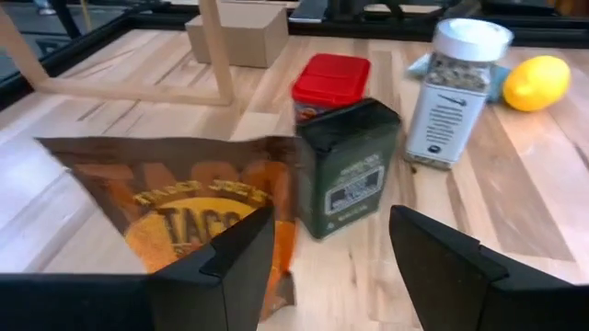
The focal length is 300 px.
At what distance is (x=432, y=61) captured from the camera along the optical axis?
21.4 cm

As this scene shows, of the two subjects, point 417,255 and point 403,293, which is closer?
point 417,255

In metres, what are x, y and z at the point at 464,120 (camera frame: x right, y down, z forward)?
(0.123, -0.036, 0.219)

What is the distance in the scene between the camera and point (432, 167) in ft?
0.85

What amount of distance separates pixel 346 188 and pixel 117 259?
0.17 m

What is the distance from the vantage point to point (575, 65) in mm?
397

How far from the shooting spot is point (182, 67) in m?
0.42

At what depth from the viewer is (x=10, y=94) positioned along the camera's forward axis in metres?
0.36

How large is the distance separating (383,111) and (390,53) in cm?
30.1

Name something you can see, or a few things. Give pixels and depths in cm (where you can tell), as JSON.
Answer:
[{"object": "red paprika box", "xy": [329, 82], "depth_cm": 20.2}, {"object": "cardboard block", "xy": [241, 33], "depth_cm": 37.8}, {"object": "dark green-black tin box", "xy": [350, 170], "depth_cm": 17.4}, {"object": "clear bottle", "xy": [455, 92]}, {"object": "amber packet", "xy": [189, 207]}]

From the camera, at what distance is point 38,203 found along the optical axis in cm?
24.4

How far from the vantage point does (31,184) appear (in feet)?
0.85

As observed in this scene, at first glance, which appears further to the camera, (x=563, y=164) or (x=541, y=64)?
(x=541, y=64)

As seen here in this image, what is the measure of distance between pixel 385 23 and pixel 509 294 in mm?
495

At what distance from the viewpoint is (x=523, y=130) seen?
29.8cm

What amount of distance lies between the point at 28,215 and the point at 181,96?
18.6cm

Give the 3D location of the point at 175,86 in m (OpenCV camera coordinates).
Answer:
(-0.152, -0.103, 0.369)

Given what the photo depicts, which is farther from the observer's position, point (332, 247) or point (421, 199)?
point (421, 199)
